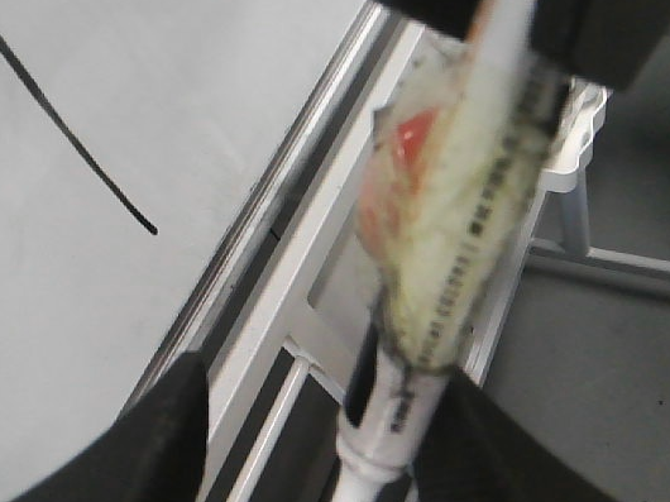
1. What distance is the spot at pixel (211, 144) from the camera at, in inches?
9.7 in.
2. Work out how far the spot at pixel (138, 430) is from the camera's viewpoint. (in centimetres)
8.3 cm.
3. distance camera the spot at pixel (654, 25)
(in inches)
2.6 in.
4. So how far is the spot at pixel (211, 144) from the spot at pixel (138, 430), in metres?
0.178 m.
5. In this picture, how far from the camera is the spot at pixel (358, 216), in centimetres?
10.2 cm.
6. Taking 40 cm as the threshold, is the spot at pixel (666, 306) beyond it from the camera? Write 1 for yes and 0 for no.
1
